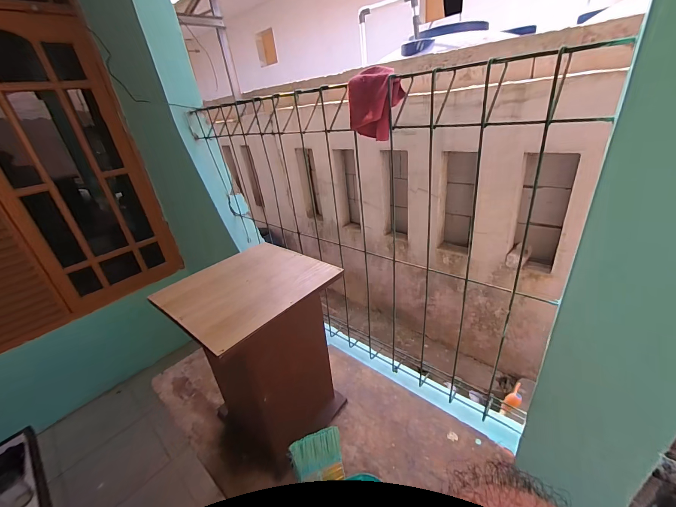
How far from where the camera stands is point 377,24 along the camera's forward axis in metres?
2.04

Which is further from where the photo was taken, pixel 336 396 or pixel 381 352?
pixel 381 352

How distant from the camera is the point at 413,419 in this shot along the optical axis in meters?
0.82

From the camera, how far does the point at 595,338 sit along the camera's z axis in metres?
0.51

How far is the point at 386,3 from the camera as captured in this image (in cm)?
197.7

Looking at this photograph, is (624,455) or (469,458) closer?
(624,455)

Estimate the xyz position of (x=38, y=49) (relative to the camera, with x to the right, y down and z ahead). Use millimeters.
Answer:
(-1676, -1145, 1653)

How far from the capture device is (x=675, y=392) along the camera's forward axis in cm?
46.6

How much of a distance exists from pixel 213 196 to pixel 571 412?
142.6 centimetres

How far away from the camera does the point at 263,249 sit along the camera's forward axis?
0.81m

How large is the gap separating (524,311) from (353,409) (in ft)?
4.59

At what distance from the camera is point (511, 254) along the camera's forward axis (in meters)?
1.65

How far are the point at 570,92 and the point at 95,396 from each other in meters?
3.12

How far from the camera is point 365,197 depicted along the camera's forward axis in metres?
2.14

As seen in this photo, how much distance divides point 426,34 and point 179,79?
165.9cm

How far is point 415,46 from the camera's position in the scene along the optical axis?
1.88 meters

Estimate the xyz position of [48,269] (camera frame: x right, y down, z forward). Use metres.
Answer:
(-1.934, 0.105, 1.970)

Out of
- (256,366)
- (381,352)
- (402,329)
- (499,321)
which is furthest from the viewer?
(402,329)

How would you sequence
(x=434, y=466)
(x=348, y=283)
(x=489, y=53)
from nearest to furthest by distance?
(x=434, y=466)
(x=489, y=53)
(x=348, y=283)

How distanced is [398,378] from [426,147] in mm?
1274

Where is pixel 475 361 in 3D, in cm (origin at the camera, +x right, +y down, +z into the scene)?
(100.4, 79.1, 213.8)

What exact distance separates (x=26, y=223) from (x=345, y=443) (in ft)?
8.22

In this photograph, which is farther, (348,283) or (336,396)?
(348,283)
